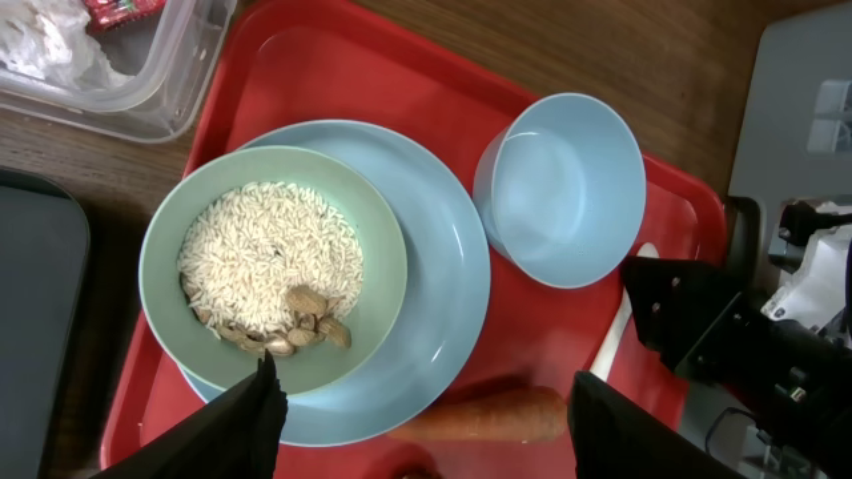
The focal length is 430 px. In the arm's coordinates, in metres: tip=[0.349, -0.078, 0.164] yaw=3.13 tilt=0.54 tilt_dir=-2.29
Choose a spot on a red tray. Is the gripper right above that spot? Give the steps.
Red tray: pixel (321, 61)
Where the gripper would land: (322, 287)
Offset right in the image ≈ 0.002 m
Offset up in the image ≈ 0.128 m
Image right, in the arm's axes = (cos(yaw), sin(yaw)) = (cos(3.13), sin(3.13)) = (-1.000, 0.012)
Image up, in the arm's axes = (-sin(yaw), cos(yaw)) = (-0.012, -1.000)
Move = offset right · image right + offset up · image up = 0.002 · (-1.000, 0.012) + 0.128 · (-0.012, -1.000) = (-0.004, -0.128) m
Goal = tip + move = (0.349, -0.078) + (-0.004, -0.128) = (0.345, -0.206) m
Length of the move = √((-0.004)² + (-0.128)²) = 0.128 m
Lined up (within 0.02 m)? 0.128 ≥ 0.02, so no
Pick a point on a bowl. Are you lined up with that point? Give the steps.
Bowl: pixel (208, 357)
Where the gripper would land: (322, 287)
Offset right in the image ≈ -0.056 m
Offset up in the image ≈ -0.029 m
Image right, in the arm's axes = (cos(yaw), sin(yaw)) = (cos(3.13), sin(3.13)) = (-1.000, 0.012)
Image up, in the arm's axes = (-sin(yaw), cos(yaw)) = (-0.012, -1.000)
Move = offset right · image right + offset up · image up = -0.056 · (-1.000, 0.012) + (-0.029) · (-0.012, -1.000) = (0.056, 0.028) m
Goal = tip + move = (0.349, -0.078) + (0.056, 0.028) = (0.405, -0.050) m
Length of the move = √(0.056² + 0.028²) = 0.063 m
Lined up (within 0.02 m)? 0.063 ≥ 0.02, so no
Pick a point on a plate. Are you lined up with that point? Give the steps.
Plate: pixel (341, 414)
Where the gripper would land: (322, 287)
Offset right in the image ≈ 0.013 m
Offset up in the image ≈ -0.081 m
Image right, in the arm's axes = (cos(yaw), sin(yaw)) = (cos(3.13), sin(3.13)) = (-1.000, 0.012)
Image up, in the arm's axes = (-sin(yaw), cos(yaw)) = (-0.012, -1.000)
Move = offset right · image right + offset up · image up = 0.013 · (-1.000, 0.012) + (-0.081) · (-0.012, -1.000) = (-0.012, 0.081) m
Goal = tip + move = (0.349, -0.078) + (-0.012, 0.081) = (0.337, 0.003) m
Length of the move = √((-0.012)² + 0.081²) = 0.082 m
Lined up (within 0.02 m)? 0.082 ≥ 0.02, so no
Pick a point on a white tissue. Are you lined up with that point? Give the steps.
White tissue: pixel (48, 51)
Where the gripper would land: (322, 287)
Offset right in the image ≈ -0.115 m
Offset up in the image ≈ 0.108 m
Image right, in the arm's axes = (cos(yaw), sin(yaw)) = (cos(3.13), sin(3.13)) = (-1.000, 0.012)
Image up, in the arm's axes = (-sin(yaw), cos(yaw)) = (-0.012, -1.000)
Move = offset right · image right + offset up · image up = -0.115 · (-1.000, 0.012) + 0.108 · (-0.012, -1.000) = (0.114, -0.109) m
Goal = tip + move = (0.349, -0.078) + (0.114, -0.109) = (0.463, -0.187) m
Length of the move = √(0.114² + (-0.109)²) = 0.158 m
Lined up (within 0.02 m)? 0.158 ≥ 0.02, so no
